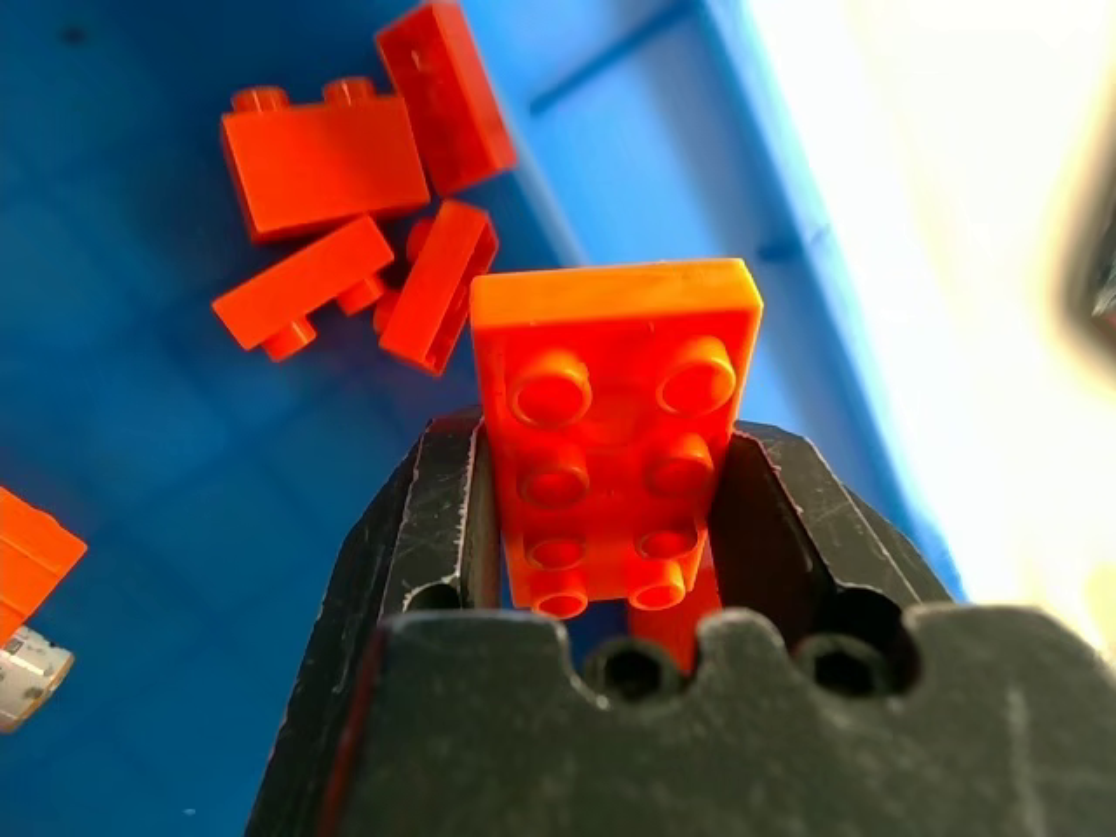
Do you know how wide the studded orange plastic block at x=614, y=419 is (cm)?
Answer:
The studded orange plastic block at x=614, y=419: about 2.9 cm.
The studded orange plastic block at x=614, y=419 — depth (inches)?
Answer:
Roughly 3.3 in.
